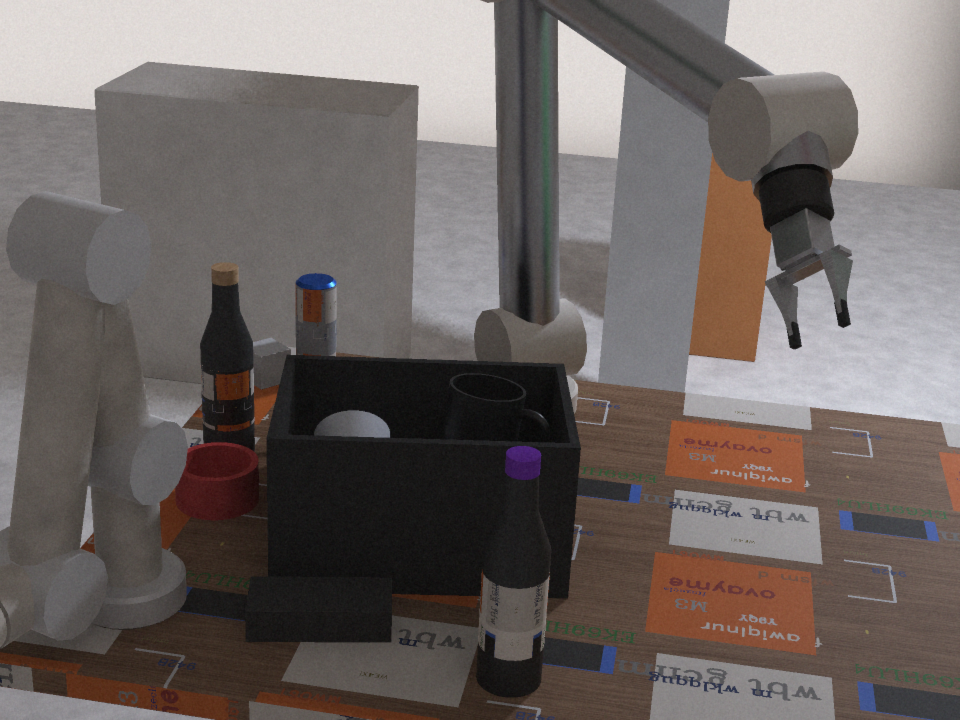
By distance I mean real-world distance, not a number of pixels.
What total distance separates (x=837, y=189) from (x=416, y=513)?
15.152ft

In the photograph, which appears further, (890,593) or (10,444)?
(10,444)

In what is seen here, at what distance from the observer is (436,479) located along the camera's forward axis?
4.550ft

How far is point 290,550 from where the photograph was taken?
141.4 cm

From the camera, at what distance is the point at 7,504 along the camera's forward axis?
10.294 ft

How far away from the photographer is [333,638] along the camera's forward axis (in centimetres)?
135.4

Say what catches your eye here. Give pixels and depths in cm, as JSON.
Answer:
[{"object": "can", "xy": [316, 315], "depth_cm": 185.5}]

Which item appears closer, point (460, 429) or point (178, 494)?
point (460, 429)

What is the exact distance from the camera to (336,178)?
3460mm

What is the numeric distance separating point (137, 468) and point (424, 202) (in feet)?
13.282

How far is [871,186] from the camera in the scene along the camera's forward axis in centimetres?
576.0

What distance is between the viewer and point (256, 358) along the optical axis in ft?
6.075

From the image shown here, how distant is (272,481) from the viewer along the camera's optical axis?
1383mm

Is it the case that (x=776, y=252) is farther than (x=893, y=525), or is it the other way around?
(x=893, y=525)

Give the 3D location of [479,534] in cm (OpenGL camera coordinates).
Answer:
(0.0, -17.2, -141.3)

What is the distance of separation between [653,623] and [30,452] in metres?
0.611

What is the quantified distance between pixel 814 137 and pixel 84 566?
0.788 meters

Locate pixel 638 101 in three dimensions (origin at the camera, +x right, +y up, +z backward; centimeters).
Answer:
(33.9, 55.3, -307.2)
